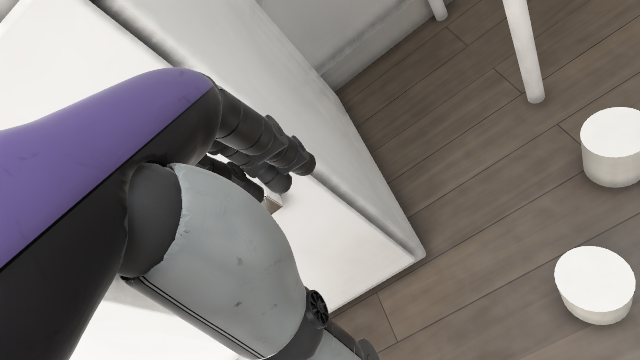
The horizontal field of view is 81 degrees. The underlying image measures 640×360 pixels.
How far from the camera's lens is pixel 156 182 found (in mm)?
122

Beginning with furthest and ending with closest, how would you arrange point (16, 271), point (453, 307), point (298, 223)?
point (453, 307) → point (298, 223) → point (16, 271)

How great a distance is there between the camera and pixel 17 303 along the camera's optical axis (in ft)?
0.25

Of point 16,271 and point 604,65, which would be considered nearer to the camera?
point 16,271

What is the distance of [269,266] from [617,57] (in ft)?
3.26

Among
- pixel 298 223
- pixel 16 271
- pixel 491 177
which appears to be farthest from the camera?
pixel 491 177

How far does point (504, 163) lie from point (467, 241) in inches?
7.80

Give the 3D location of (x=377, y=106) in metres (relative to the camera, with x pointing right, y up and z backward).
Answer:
(0.174, 0.223, -1.149)

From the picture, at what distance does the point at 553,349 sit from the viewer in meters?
0.66

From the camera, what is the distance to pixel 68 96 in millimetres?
346

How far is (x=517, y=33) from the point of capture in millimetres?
714

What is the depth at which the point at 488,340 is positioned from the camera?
0.72 m

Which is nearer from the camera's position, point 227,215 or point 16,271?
point 16,271

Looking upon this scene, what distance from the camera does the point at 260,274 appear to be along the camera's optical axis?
138 millimetres

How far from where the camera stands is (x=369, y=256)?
73.8cm

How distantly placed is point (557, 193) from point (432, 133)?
0.33 m

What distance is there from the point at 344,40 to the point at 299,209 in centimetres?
80.0

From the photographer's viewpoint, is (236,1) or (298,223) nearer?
(298,223)

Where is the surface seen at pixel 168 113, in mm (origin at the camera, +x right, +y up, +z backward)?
(-59, 26, -149)

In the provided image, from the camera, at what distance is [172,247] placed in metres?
0.12

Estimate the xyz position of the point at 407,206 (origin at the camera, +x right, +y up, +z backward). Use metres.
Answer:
(0.218, -0.066, -0.942)

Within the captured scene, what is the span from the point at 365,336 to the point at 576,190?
0.54 metres
